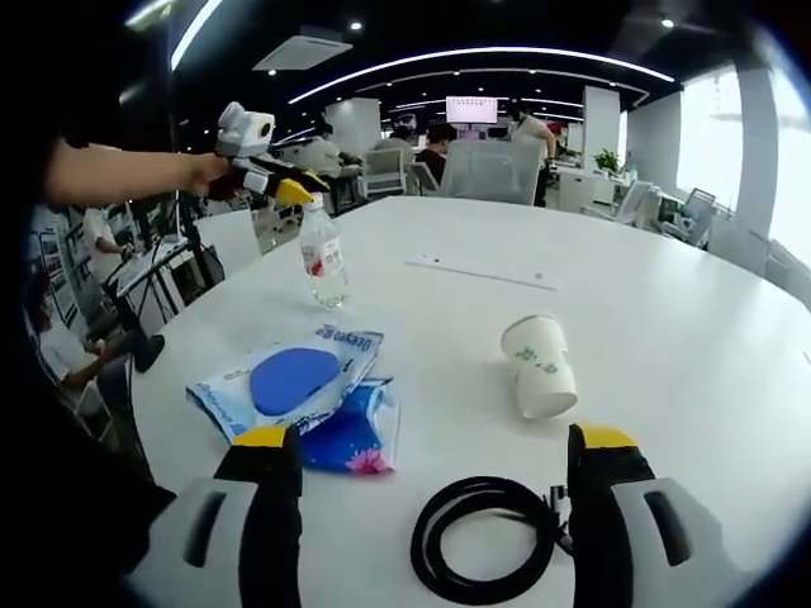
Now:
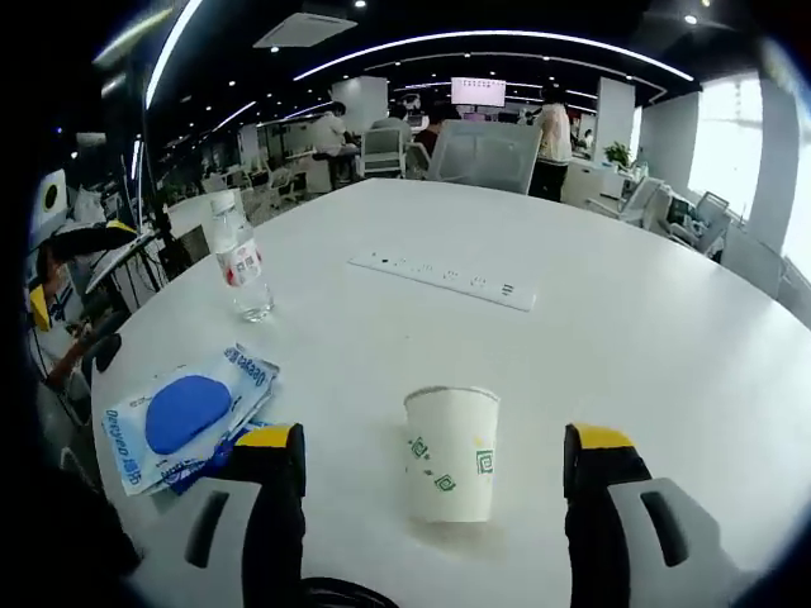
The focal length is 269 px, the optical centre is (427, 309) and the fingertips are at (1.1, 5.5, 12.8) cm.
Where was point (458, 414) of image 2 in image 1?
[546, 331]
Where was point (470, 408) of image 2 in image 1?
[554, 327]
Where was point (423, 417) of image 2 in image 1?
[522, 338]
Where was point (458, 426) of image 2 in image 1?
[548, 337]
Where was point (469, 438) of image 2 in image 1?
[557, 344]
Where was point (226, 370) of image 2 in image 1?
[324, 344]
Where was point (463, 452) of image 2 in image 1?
[555, 351]
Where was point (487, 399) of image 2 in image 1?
[559, 327]
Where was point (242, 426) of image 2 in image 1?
[359, 382]
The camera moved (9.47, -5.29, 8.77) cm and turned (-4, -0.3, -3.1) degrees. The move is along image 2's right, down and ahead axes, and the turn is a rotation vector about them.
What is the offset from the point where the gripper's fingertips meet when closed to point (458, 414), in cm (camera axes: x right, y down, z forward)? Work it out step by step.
In image 1: (546, 331)
Lens distortion: small
Corrected for the turn = (546, 331) rotated by (4, 0.3, 3.1) degrees = (546, 319)
Parallax in y = 319 - 414 = -95 px
Pixels from centre = 319 - 309 = 10 px
Depth = (focal length * move down - pixels from centre * move ahead) / parallax = (269 * (-5.29) - 10 * 8.77) / (-95) = (-1423.01 - 87.7) / (-95) = -1510.71 / (-95) = 15.9 cm
Right of the camera ~ 1.9 cm
Down from the camera ~ 6.6 cm
Offset = (right, down, depth) - fingertips = (1.9, 6.6, 15.9) - (1.1, 5.5, 12.8) = (0.8, 1.1, 3.1) cm
Between the fingers? no
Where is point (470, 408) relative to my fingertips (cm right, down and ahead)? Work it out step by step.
In image 1: (554, 327)
Lens distortion: small
Corrected for the turn = (554, 327) rotated by (4, 0.3, 3.1) degrees = (555, 315)
Parallax in y = 315 - 408 = -93 px
Pixels from centre = 315 - 309 = 6 px
Depth = (focal length * move down - pixels from centre * move ahead) / parallax = (269 * (-5.29) - 6 * 8.77) / (-93) = (-1423.01 - 52.62) / (-93) = -1475.63 / (-93) = 15.9 cm
Right of the camera ~ 2.7 cm
Down from the camera ~ 6.2 cm
Offset = (right, down, depth) - fingertips = (2.7, 6.2, 15.9) - (1.1, 5.5, 12.8) = (1.6, 0.7, 3.1) cm
Between the fingers? no
